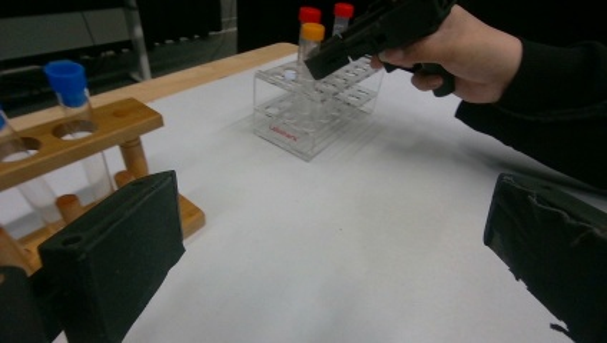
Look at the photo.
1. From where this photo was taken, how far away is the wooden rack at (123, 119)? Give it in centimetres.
Approximately 20 centimetres.
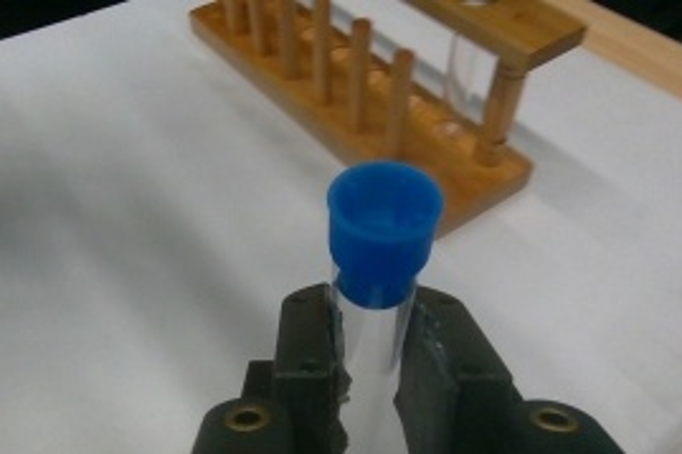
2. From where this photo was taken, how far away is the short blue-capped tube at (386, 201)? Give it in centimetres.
Approximately 6 centimetres.
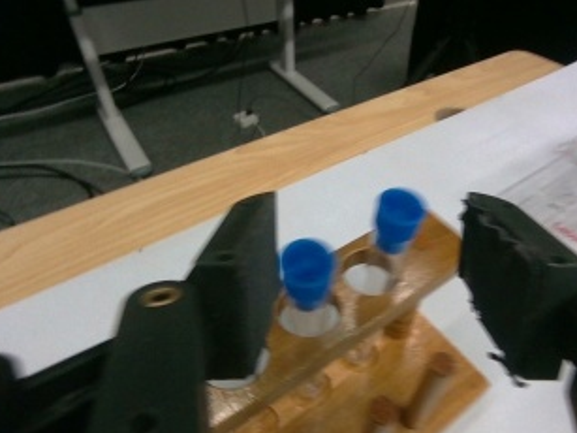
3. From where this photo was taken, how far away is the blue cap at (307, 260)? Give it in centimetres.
Approximately 12 centimetres.
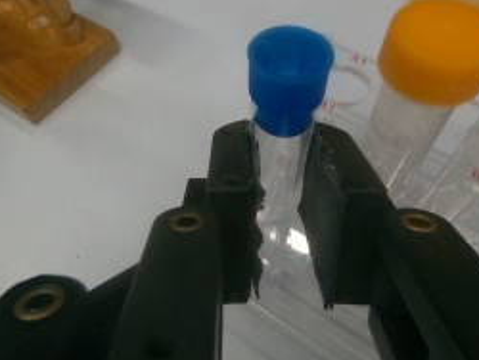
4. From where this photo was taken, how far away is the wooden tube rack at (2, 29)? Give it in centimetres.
Approximately 24 centimetres.
